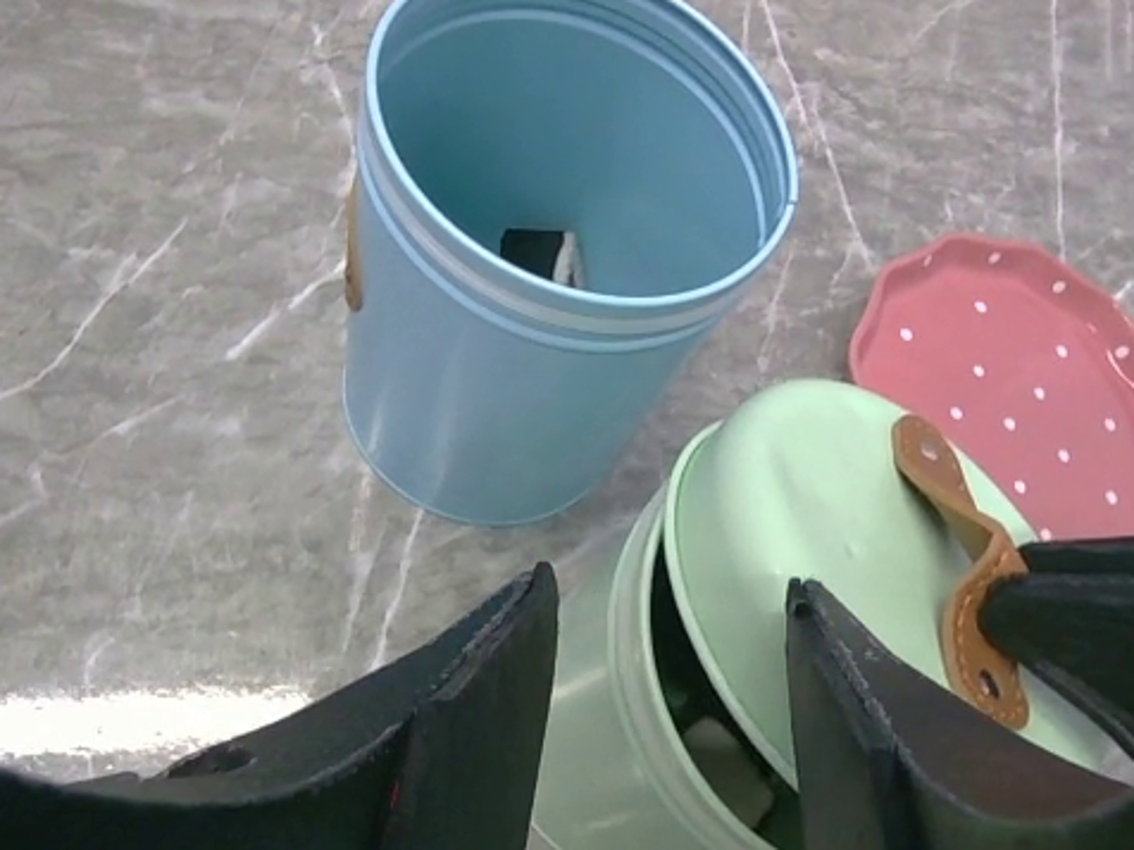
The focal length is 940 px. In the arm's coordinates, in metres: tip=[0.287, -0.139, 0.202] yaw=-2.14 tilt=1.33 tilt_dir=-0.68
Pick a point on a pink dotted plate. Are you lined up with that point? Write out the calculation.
Pink dotted plate: at (982, 334)
Going straight down, the gripper lands at: (465, 754)
Error right in the picture ~ 0.221 m
Error up in the picture ~ 0.210 m
Picture right, in the arm's axes = (cos(yaw), sin(yaw)) = (cos(-2.14), sin(-2.14)) = (-0.539, -0.842)
Picture up, in the arm's axes = (-sin(yaw), cos(yaw)) = (0.842, -0.539)
Move = error right * picture right + error up * picture up = 0.221 * (-0.539, -0.842) + 0.210 * (0.842, -0.539) = (0.058, -0.299) m
New position = tip + move = (0.287, -0.139) + (0.058, -0.299) = (0.345, -0.438) m
Length of the move = sqrt(0.058**2 + (-0.299)**2) = 0.305 m
Lined up (within 0.02 m)? 0.305 >= 0.02, so no
